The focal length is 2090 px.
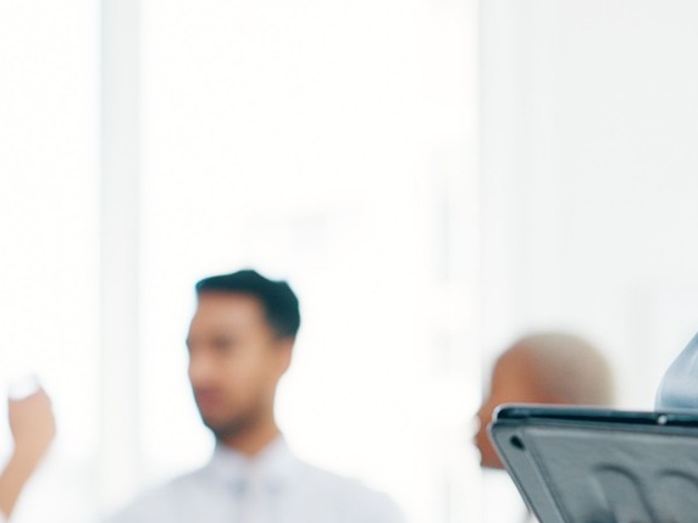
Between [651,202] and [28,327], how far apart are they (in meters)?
1.88

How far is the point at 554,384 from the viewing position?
382cm

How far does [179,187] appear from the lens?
560cm

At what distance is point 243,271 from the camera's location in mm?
4136

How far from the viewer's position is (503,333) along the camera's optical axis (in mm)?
6065

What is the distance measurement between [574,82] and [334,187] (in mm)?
774

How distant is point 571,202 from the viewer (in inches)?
238

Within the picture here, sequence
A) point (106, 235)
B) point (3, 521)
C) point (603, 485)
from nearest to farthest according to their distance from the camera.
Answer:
point (603, 485), point (3, 521), point (106, 235)

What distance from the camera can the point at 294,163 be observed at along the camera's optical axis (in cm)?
580

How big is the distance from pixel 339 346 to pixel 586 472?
474 centimetres

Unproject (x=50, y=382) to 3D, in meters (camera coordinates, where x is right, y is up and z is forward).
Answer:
(-0.74, -0.30, 5.31)

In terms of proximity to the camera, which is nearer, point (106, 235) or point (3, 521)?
point (3, 521)

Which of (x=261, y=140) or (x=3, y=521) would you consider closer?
(x=3, y=521)

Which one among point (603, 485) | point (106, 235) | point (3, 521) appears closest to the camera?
point (603, 485)

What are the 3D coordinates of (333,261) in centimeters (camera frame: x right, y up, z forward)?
(-4, 0, 587)

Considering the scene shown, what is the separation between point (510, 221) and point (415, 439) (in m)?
0.72

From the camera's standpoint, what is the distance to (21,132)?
5349 millimetres

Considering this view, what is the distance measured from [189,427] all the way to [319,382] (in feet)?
1.53

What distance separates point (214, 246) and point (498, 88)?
105cm

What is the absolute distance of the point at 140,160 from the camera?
551cm

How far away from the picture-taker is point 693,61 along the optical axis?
20.3 feet

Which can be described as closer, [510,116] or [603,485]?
[603,485]

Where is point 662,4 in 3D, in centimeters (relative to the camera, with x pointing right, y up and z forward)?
(92, 76, 614)
